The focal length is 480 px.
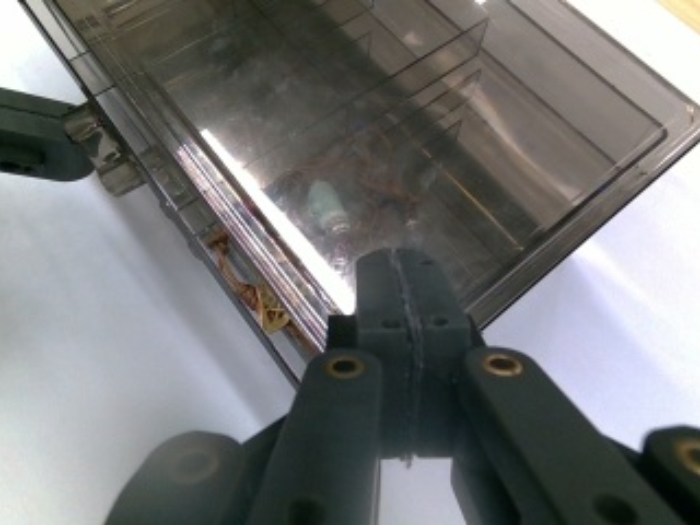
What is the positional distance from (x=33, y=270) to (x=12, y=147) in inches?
3.64

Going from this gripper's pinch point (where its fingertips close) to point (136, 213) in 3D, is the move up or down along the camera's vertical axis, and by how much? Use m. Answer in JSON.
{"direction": "up", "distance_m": 0.031}

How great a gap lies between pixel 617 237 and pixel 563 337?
0.061 meters

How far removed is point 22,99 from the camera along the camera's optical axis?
157 mm

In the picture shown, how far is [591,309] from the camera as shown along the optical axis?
0.221m

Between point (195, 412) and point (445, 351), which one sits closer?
point (445, 351)

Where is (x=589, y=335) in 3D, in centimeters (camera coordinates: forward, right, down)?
(21.6, 11.0, 3.4)

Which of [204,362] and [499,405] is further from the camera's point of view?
[204,362]

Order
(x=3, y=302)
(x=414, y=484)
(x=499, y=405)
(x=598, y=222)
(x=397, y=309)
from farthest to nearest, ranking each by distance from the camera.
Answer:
(x=3, y=302) > (x=414, y=484) > (x=598, y=222) > (x=397, y=309) > (x=499, y=405)

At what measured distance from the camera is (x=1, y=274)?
226mm

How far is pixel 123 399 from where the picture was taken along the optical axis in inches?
8.09

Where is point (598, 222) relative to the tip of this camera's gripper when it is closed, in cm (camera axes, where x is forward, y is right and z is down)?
(1.5, 5.8, -1.7)

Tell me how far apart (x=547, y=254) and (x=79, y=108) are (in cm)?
15.8

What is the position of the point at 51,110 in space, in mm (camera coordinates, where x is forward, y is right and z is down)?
(160, -101, -51)

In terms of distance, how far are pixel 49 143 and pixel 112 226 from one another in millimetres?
84

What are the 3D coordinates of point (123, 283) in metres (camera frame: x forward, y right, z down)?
(0.225, -0.107, 0.010)

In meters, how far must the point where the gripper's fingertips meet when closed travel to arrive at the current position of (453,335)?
0.036

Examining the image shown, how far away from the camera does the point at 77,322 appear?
0.218 metres

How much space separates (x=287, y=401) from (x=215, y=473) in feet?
0.520

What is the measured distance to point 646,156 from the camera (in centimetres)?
13.6

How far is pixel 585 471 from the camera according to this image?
5.0 centimetres

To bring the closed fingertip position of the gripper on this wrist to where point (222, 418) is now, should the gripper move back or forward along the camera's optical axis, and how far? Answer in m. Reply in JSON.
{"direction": "forward", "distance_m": 0.090}

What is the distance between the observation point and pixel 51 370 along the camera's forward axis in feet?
0.689

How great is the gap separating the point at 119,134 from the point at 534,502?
0.168 meters

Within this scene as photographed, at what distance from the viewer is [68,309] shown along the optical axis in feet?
0.722

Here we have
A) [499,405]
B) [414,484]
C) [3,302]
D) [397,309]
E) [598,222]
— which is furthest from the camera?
[3,302]
